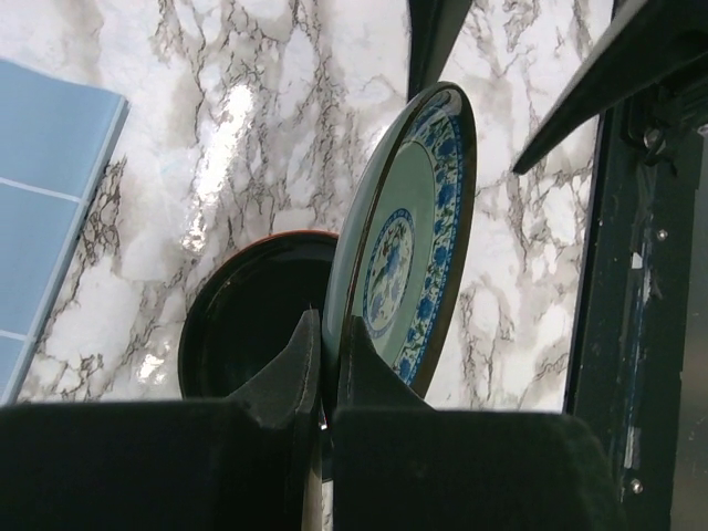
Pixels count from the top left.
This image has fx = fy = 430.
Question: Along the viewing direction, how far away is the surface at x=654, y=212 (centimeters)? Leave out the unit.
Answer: 43.4

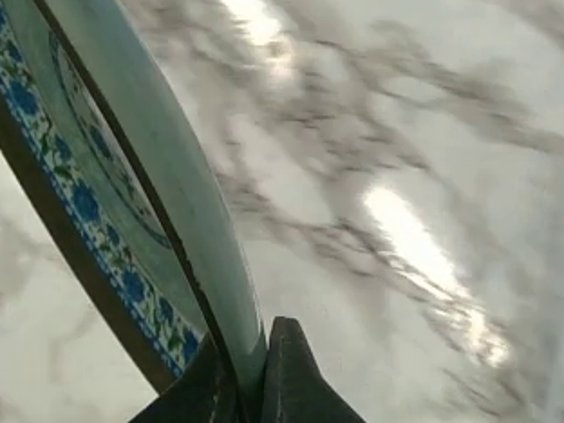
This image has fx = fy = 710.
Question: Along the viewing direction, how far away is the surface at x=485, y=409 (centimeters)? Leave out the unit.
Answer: 37.6

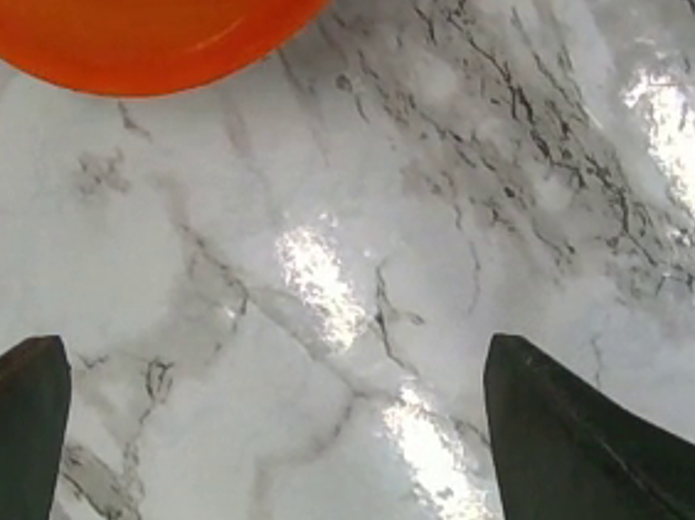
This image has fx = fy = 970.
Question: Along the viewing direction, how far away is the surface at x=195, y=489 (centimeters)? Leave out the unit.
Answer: 29.1

